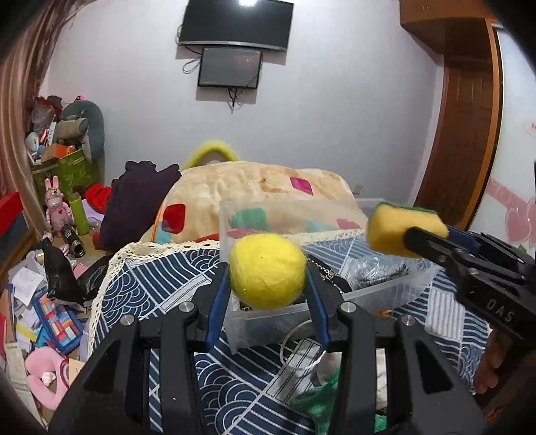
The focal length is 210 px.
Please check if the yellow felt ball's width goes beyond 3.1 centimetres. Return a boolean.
True

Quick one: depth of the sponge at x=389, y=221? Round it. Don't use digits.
Thirteen centimetres

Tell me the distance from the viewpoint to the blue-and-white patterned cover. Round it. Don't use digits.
Thirteen centimetres

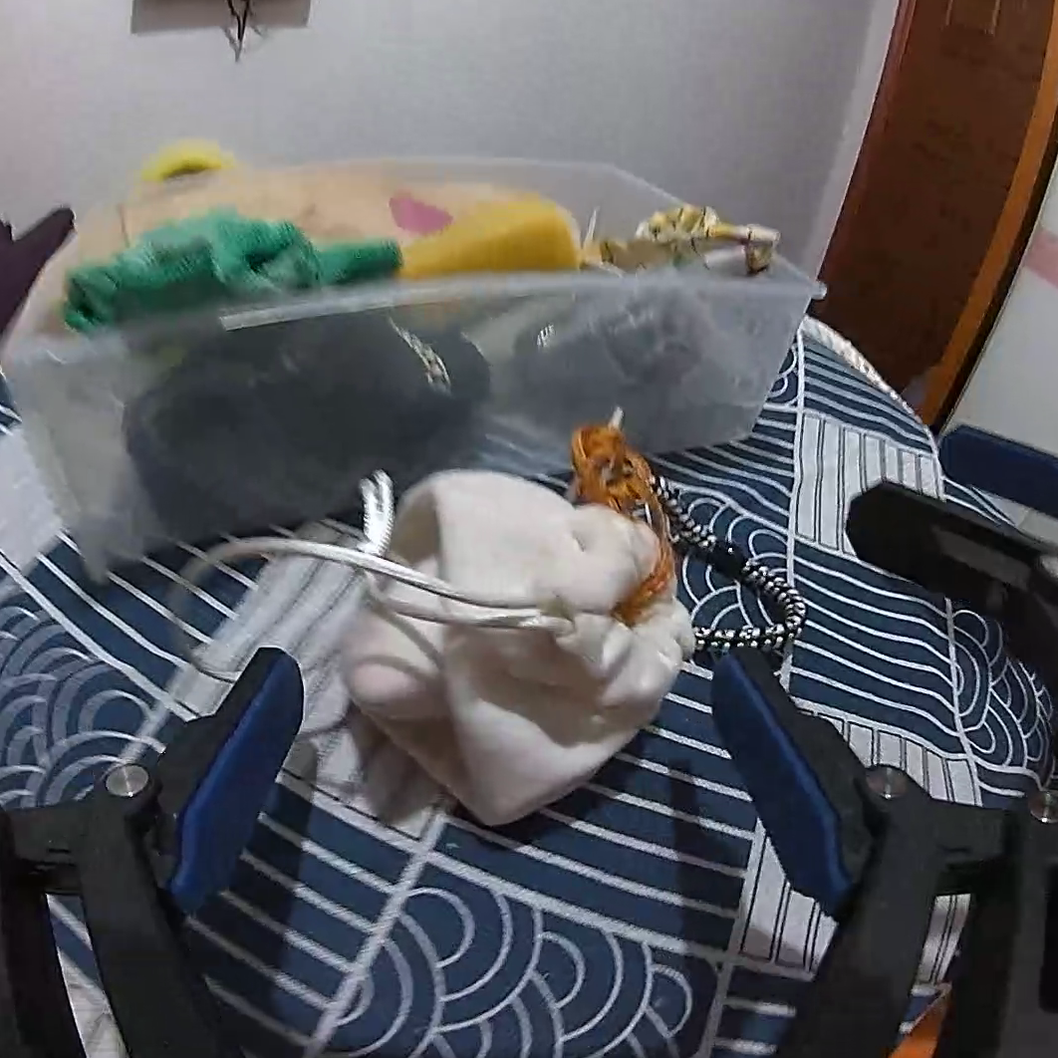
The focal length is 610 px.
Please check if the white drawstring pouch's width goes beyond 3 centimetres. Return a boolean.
True

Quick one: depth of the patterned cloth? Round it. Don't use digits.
Ten centimetres

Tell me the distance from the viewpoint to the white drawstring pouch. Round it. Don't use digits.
Eleven centimetres

